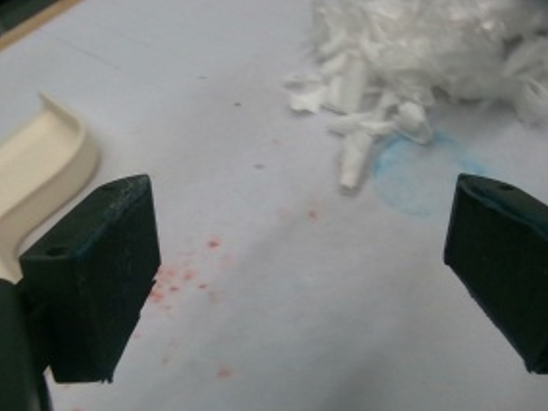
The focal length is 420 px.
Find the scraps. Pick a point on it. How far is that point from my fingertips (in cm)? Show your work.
Where the fingertips would meet: pixel (299, 210), depth ≈ 10.8 cm
Scraps: pixel (439, 56), depth ≈ 22.5 cm
Ahead = object depth - fingertip depth = 22.5 - 10.8 = 11.7 cm
Right of the fingertips ≈ 8.1 cm
Down from the fingertips ≈ -8.9 cm
Distance = √(ahead² + right² + down²) = √(11.7² + 8.1² + (-8.9)²) = 16.8 cm
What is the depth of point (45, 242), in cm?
7.8
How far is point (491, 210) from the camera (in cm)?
7.2
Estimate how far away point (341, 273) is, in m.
0.163
